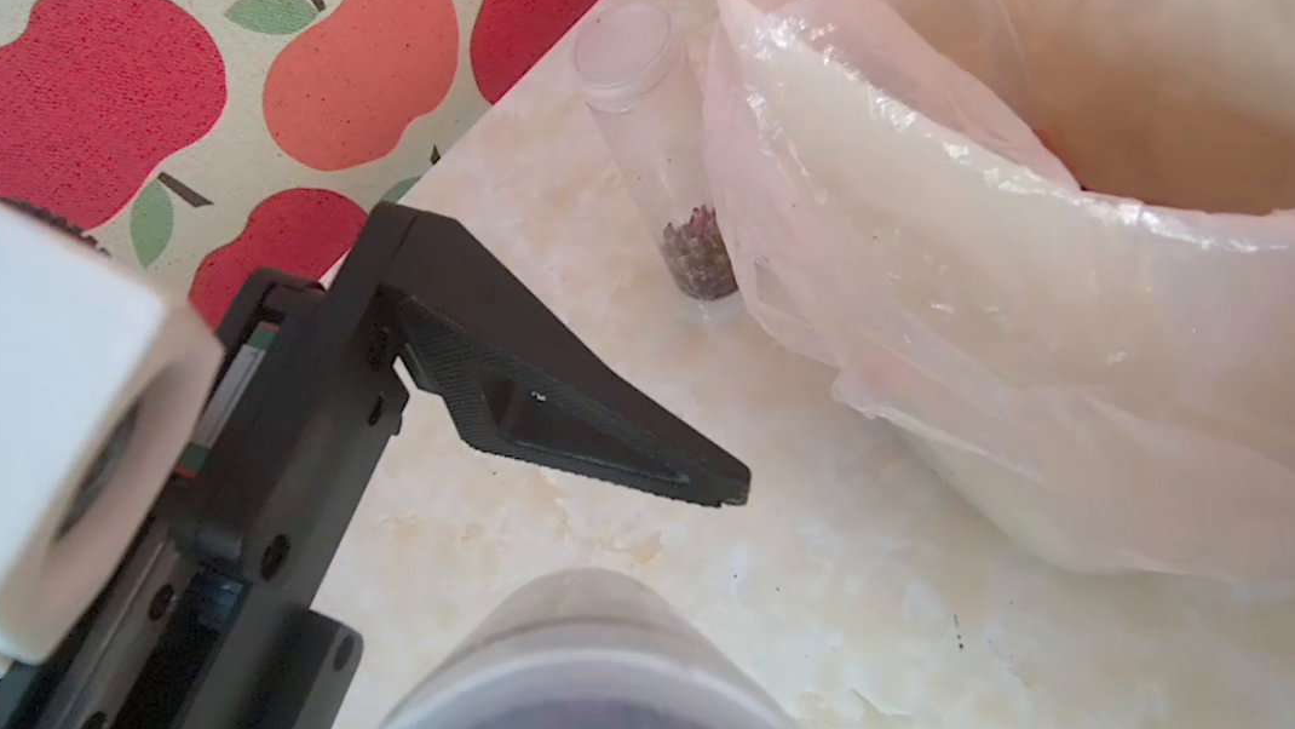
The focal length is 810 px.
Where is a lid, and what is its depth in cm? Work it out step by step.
Location: (625, 46)
Edges: (578, 83), (672, 21)
Apparent size = sqrt((672 - 578)^2 + (83 - 21)^2) = 113 px
Real size ≈ 5.2 cm
Distance from the camera = focal length * real size / apparent size = 810 * 5.2 / 113 = 37.3 cm
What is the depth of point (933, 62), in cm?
20.6
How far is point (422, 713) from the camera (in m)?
0.083
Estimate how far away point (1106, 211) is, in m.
0.165
